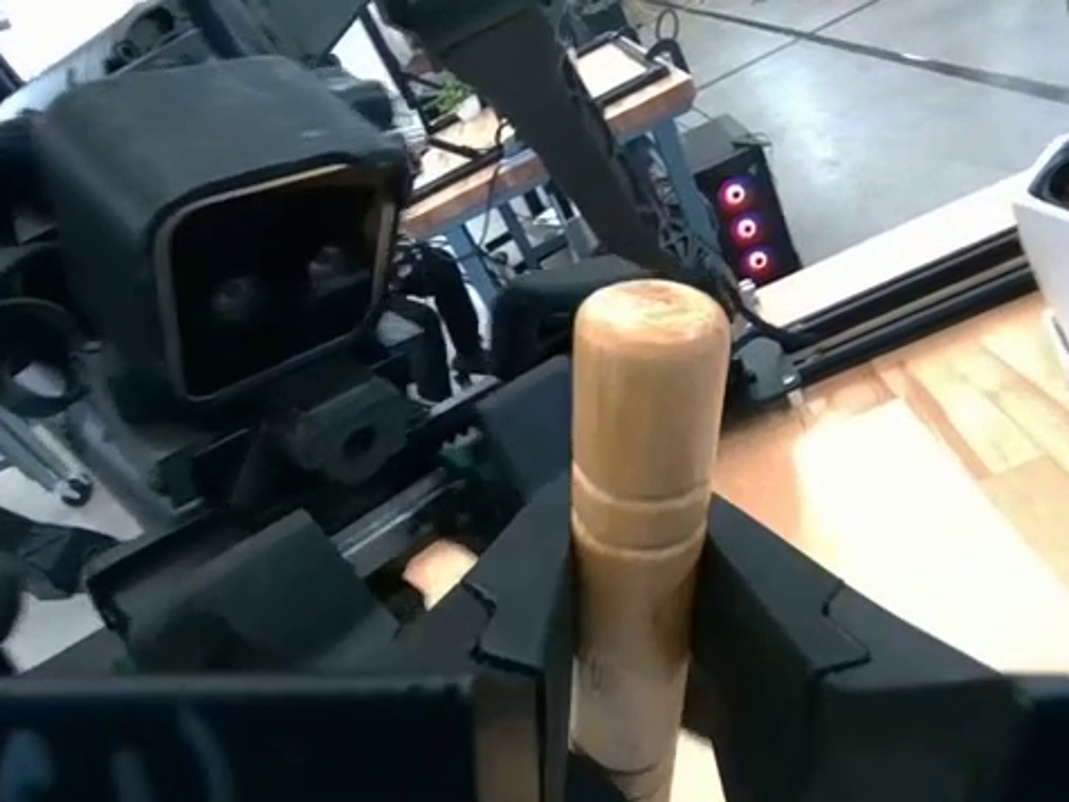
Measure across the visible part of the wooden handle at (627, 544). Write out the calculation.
Actual size ≈ 1.5 cm
Edges: (576, 544), (701, 544)
Size in the image = 701 − 576 = 125 px
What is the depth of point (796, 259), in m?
2.327
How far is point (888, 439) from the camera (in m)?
0.528
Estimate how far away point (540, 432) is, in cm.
15.0
